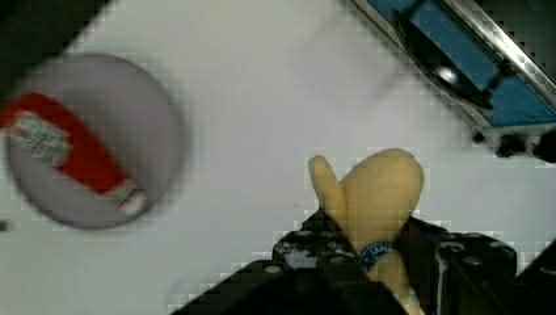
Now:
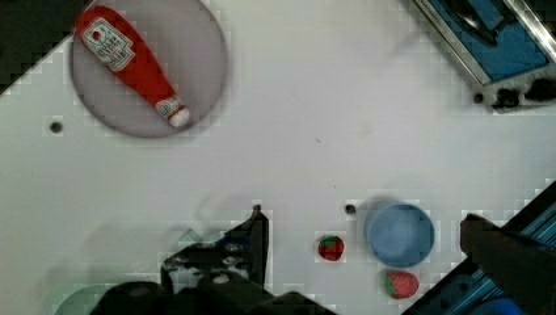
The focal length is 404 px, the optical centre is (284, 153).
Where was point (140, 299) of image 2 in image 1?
on the gripper
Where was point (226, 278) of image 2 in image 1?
on the gripper
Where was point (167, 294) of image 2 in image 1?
on the gripper
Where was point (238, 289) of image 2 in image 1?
on the gripper
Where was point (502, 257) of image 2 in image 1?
on the gripper
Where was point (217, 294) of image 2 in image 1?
on the gripper
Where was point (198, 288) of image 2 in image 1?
on the gripper
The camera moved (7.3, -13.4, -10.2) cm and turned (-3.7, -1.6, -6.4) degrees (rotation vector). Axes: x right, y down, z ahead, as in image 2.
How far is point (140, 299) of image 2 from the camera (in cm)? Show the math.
Same point in image 1: it moves with the camera, so can't triangulate
Depth ~ 9.3 cm
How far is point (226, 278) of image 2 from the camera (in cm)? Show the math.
Same point in image 1: it moves with the camera, so can't triangulate
Depth ~ 10.2 cm
